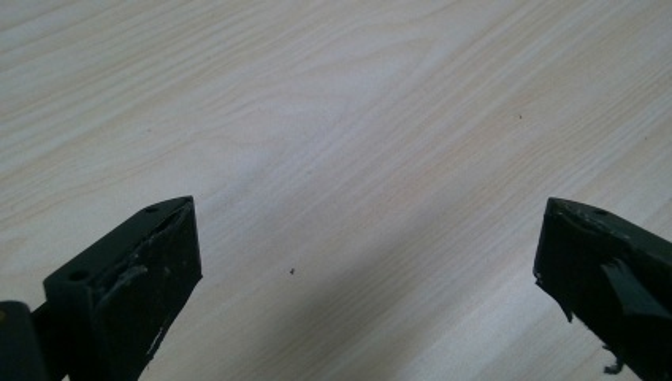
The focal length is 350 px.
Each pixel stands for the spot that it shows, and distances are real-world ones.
Find the distance between pixel x=164, y=142 and pixel x=584, y=92.
21.4 cm
So how far away from us is pixel x=584, y=92 in this picture?
17.9 cm
What is the depth value of pixel x=355, y=86?
17.6 cm
Which is nearer to us in this shot, pixel x=62, y=86 or pixel x=320, y=275?
Pixel x=320, y=275
From where this photo was taken, how far away is pixel x=279, y=173?
16.0 cm
Give me the depth of pixel x=164, y=142.
16.3 cm
What's the depth of pixel x=57, y=251 in this frame?
14.6 cm
